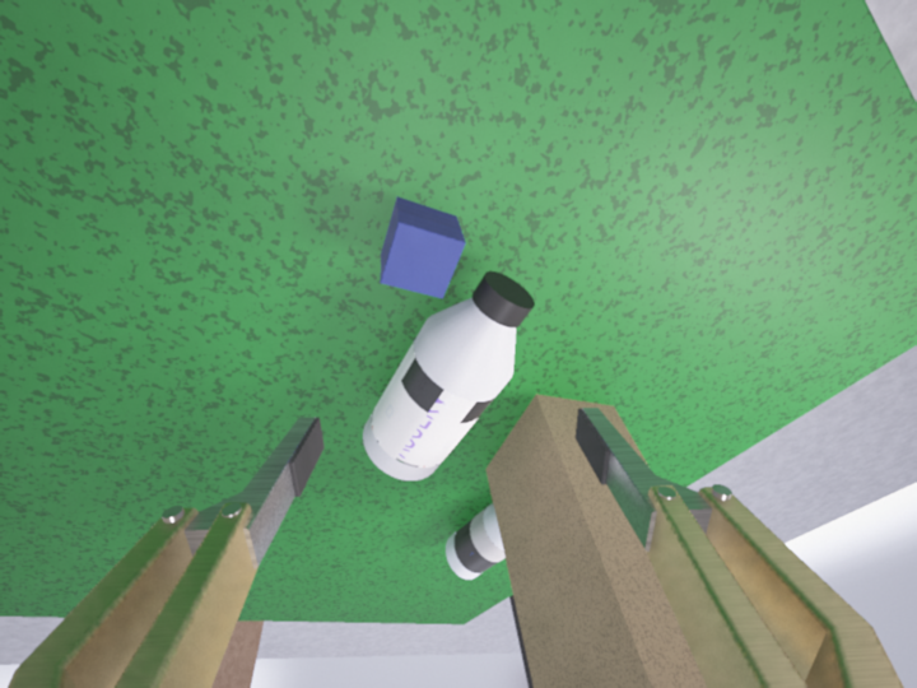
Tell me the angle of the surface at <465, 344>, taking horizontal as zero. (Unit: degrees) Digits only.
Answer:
46
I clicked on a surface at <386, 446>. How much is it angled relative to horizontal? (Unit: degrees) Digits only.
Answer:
44
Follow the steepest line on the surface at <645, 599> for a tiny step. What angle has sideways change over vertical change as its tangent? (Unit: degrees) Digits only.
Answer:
0
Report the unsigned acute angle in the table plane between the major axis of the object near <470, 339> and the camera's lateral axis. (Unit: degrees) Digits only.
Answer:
61
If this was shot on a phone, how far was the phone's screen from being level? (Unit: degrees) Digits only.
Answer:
41
